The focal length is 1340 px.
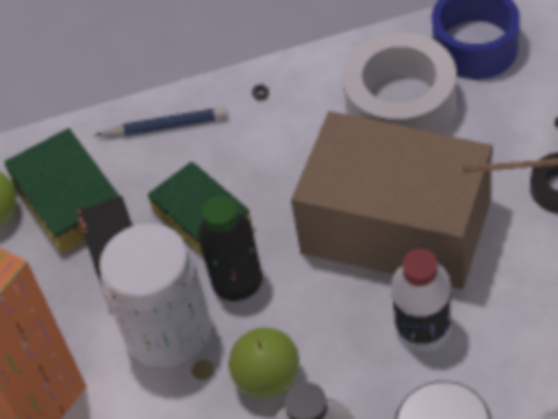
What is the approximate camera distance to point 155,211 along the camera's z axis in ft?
4.419

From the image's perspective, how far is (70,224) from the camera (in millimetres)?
1315

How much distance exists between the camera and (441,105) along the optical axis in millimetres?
1336

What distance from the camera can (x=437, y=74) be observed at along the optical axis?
4.443 feet

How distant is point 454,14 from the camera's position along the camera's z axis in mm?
1438

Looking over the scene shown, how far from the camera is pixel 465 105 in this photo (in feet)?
4.557

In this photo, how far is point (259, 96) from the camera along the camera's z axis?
1.416 meters

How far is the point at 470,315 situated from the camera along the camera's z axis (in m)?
1.246

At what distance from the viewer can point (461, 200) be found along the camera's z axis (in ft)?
3.972
